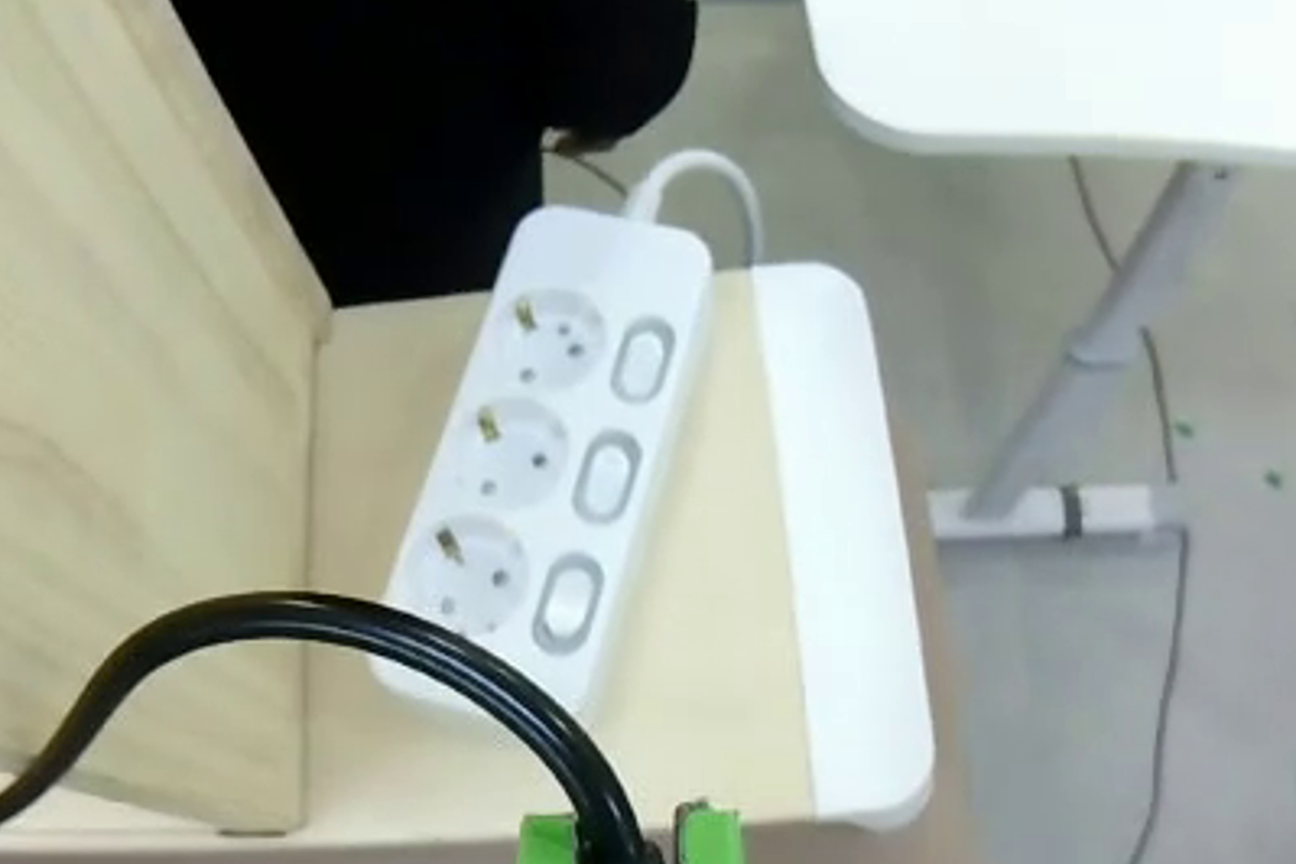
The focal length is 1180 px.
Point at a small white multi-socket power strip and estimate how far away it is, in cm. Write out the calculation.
Pixel: (544, 485)
Edges: (451, 412), (661, 481)
Size in the image = sqrt((661 - 451)**2 + (481 - 412)**2) = 221 px
Real size ~ 7.3 cm
Distance from the camera = focal length * real size / size in the image = 1180 * 7.3 / 221 = 39.0 cm
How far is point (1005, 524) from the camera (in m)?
1.307
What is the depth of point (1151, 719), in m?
1.254
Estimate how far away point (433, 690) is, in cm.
34.1
